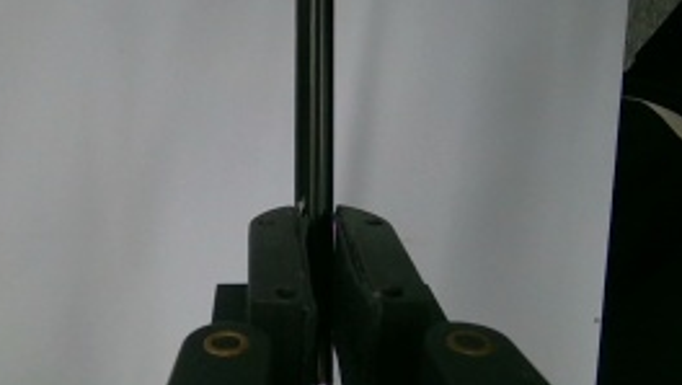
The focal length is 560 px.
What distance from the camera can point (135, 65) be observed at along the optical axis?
0.215m

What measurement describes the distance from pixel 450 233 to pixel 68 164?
14.6 centimetres

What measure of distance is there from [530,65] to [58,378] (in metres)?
0.214

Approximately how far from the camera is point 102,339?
0.185m

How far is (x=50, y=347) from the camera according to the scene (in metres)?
0.182

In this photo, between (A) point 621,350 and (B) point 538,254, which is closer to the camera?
(B) point 538,254

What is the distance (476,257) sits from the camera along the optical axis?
0.700 feet

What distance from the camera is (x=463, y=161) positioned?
0.731 feet

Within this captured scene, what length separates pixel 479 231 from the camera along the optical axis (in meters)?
0.216

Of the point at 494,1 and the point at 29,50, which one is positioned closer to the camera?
the point at 29,50

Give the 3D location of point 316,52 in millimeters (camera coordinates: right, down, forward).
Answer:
(-4, -23, 95)

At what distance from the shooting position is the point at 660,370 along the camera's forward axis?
249 mm

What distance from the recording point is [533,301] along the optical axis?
21.2 cm

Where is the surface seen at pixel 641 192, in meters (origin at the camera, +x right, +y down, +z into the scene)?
(0.160, 0.001, 0.328)

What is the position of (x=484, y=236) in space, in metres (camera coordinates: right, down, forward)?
(0.052, 0.017, 0.216)

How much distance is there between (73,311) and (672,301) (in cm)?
24.9

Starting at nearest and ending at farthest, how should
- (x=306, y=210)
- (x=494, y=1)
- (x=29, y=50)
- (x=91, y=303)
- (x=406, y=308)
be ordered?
(x=406, y=308)
(x=306, y=210)
(x=91, y=303)
(x=29, y=50)
(x=494, y=1)

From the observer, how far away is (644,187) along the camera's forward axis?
1.085 feet

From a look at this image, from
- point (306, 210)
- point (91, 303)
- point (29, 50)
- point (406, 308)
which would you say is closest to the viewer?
point (406, 308)

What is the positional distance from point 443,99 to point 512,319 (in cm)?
8.7

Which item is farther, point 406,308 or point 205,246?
point 205,246

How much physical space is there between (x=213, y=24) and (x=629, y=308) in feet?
0.727

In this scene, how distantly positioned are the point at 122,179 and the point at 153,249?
30 millimetres
